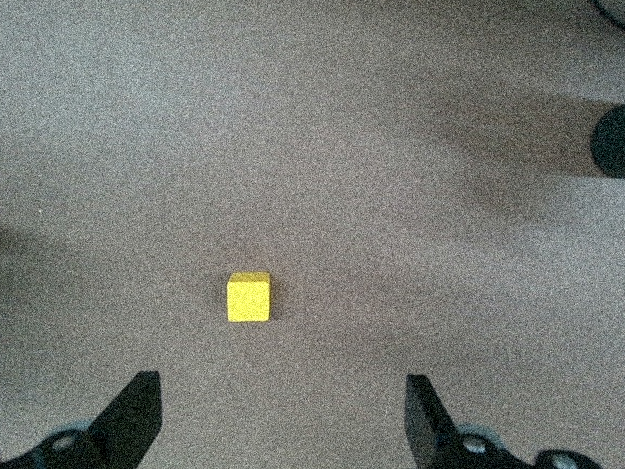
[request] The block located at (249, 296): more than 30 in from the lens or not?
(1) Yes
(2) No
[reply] 2
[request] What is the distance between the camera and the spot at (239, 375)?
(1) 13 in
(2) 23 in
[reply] 2
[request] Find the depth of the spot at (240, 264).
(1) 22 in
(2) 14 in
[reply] 1
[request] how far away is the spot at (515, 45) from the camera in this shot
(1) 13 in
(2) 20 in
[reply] 2
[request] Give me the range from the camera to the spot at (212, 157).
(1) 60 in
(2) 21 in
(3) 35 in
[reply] 2
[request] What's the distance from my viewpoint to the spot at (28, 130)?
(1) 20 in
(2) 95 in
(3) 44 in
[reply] 1
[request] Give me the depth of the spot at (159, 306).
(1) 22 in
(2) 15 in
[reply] 1
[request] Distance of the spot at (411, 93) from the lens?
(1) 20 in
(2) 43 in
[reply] 1
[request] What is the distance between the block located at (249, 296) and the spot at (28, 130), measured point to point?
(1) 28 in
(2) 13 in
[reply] 2
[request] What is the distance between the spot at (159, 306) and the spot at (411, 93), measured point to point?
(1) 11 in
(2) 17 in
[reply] 2
